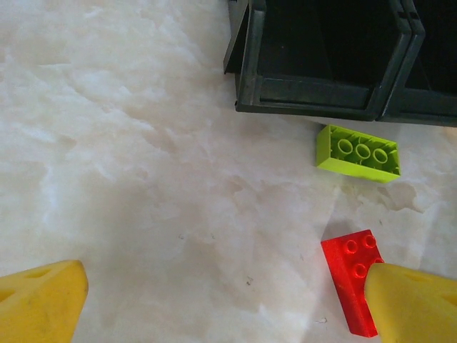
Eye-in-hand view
Sweeping upward from the bottom border of the picture, would the red lego at x=351, y=253 be reached before the green lego at x=350, y=153?
=> Yes
Hooking the red lego at x=351, y=253 and towing it rightward across the picture would take it which way, away from the centre or toward the centre?
=> Away from the centre
